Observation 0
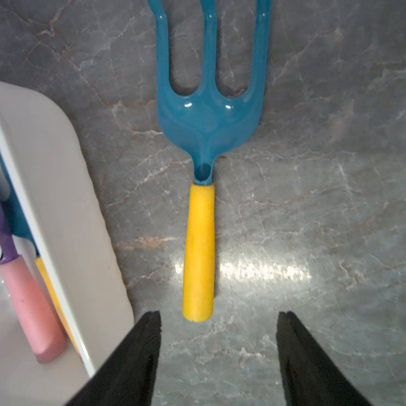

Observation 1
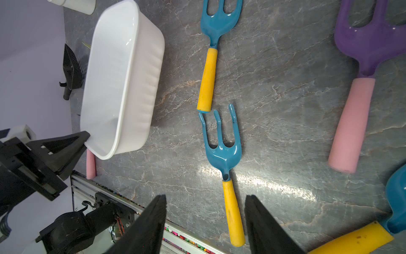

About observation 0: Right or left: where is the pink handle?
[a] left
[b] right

[a]

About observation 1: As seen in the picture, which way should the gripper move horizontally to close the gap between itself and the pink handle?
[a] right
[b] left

[a]

